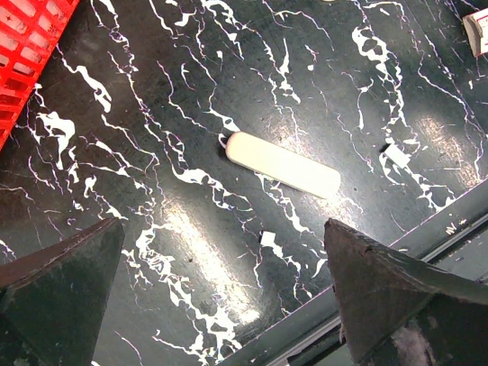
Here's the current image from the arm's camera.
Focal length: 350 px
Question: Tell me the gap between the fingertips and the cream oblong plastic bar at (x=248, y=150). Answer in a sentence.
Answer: The gap from the gripper tips to the cream oblong plastic bar at (x=248, y=150) is around 16.8 cm.

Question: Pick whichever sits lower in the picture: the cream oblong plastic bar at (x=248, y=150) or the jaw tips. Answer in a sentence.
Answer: In the picture, the jaw tips appear lower than the cream oblong plastic bar at (x=248, y=150).

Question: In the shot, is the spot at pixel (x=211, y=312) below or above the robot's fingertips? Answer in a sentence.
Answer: The spot at pixel (x=211, y=312) appears below the robot's fingertips in the shot.

